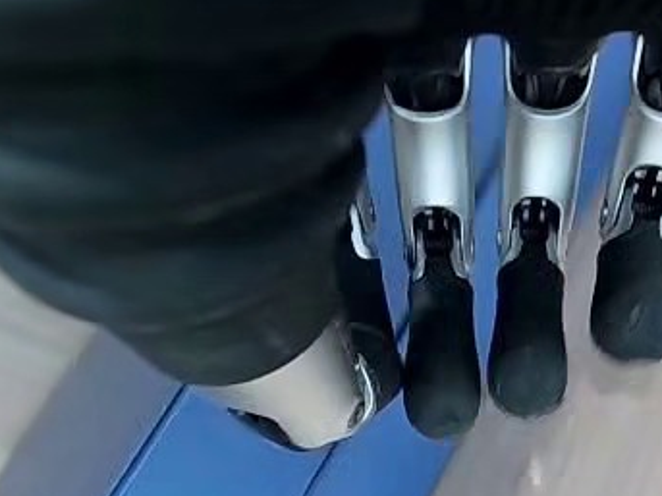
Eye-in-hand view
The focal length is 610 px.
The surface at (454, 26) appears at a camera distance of 2.8 in.
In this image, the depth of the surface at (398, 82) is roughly 4.4 in.
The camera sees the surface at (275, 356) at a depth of 2.7 in.
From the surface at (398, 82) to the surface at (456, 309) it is 1.7 in.
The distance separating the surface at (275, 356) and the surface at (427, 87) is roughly 2.6 in.
